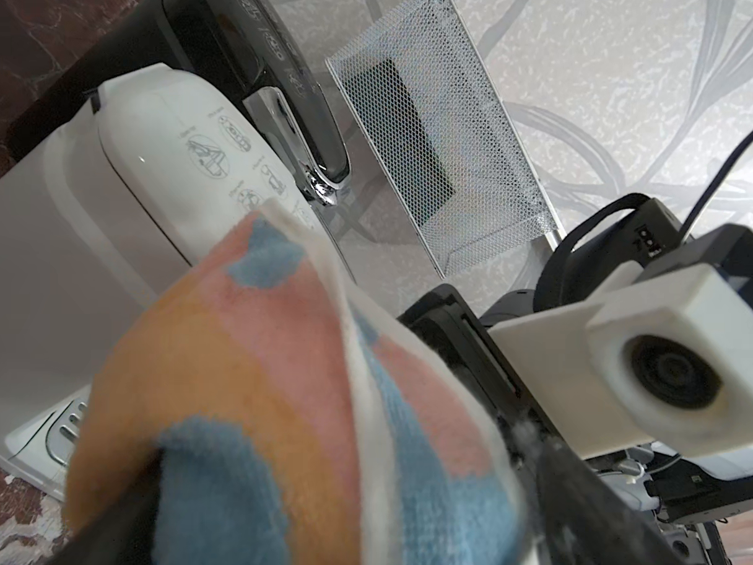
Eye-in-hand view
In a straight line, how far is the white coffee machine at <159, 142> from the fingertips (mm)?
Answer: 153 mm
please estimate depth for the black appliance at <224, 7>
Answer in mm.
Answer: 300 mm
I need to center on the black appliance at <224, 7>. Shift left or right?
Answer: Left
